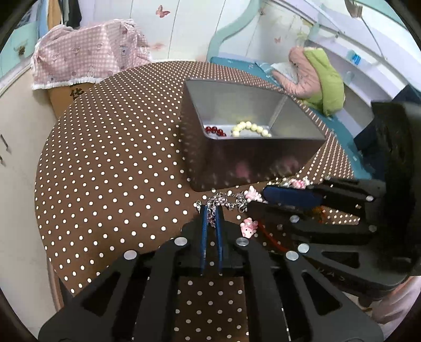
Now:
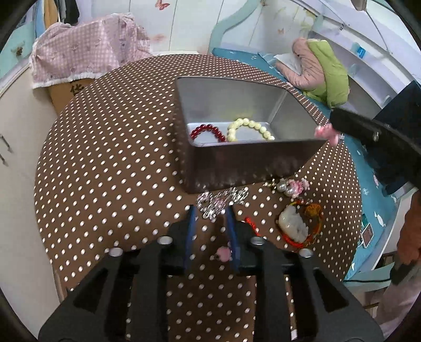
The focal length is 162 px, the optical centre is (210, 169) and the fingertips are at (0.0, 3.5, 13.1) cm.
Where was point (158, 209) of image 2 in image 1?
[166, 206]
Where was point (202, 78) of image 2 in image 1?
[210, 81]
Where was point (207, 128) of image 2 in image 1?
[212, 130]
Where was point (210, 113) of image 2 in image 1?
[215, 116]
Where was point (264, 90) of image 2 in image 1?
[266, 94]
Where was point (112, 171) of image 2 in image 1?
[118, 168]
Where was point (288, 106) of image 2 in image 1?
[289, 110]
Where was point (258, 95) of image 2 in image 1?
[261, 99]
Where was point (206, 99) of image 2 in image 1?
[213, 101]
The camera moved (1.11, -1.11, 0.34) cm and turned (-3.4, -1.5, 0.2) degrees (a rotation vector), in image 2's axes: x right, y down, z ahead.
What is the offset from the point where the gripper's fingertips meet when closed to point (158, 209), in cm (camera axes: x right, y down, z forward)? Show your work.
Match in image 1: (166, 206)
Lens distortion: too large to triangulate
Depth ≈ 13.7 cm
Right of the camera ≈ -4.6 cm
Down from the camera ≈ 3.6 cm
Offset = (right, down, depth) − fingertips = (-4.6, 3.6, 13.7) − (0.0, 3.5, 13.1) = (-4.6, 0.1, 0.6) cm
Between the fingers? maybe
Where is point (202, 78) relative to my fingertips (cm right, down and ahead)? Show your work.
Match in image 1: (210, 81)
Lens distortion: too large to triangulate
Depth ≈ 14.6 cm
Right of the camera ≈ -0.8 cm
Down from the camera ≈ -9.3 cm
Offset = (right, down, depth) − fingertips = (-0.8, -9.3, 14.6) − (0.0, 3.5, 13.1) = (-0.8, -12.8, 1.5) cm
Between the fingers? no
